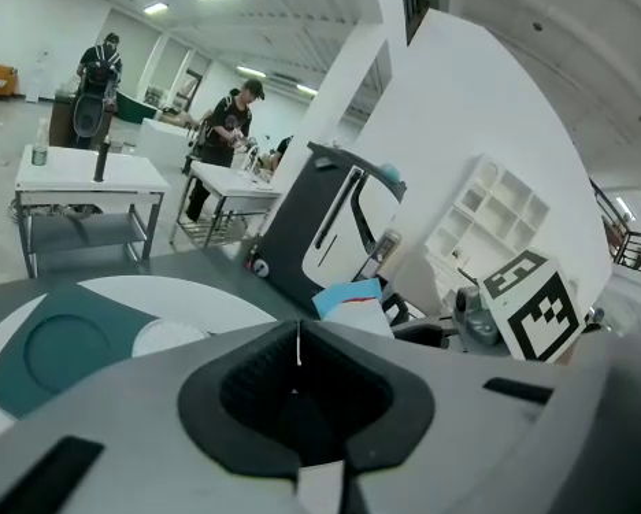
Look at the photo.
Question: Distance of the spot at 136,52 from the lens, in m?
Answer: 2.310m

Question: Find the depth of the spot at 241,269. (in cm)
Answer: 148.5cm

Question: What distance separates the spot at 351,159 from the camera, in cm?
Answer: 116.7cm

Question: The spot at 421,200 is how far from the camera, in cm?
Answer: 228.2cm

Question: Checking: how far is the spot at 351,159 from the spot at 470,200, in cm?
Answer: 171.7cm

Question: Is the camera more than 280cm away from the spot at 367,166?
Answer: Nope

